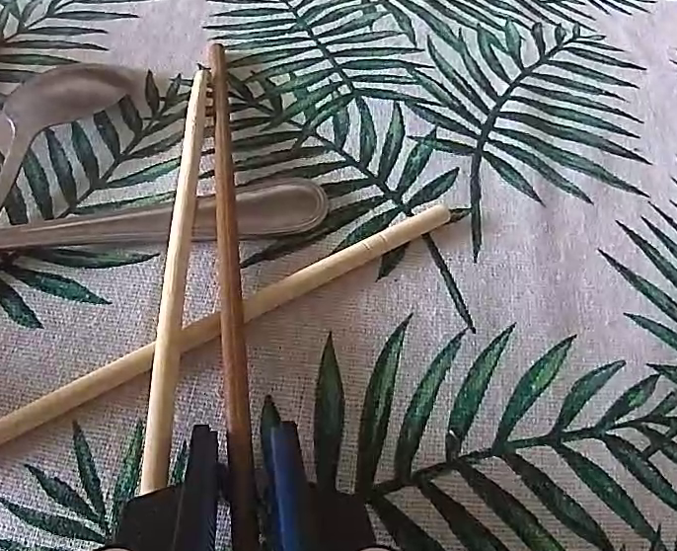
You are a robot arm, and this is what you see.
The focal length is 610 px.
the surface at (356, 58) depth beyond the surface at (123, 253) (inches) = 2
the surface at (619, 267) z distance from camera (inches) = 7
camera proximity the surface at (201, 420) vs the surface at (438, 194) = surface at (201, 420)
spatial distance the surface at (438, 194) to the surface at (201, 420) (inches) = 4
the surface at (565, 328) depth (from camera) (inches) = 6
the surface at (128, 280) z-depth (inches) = 6
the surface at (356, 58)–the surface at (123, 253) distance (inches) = 4
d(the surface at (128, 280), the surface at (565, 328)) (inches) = 5
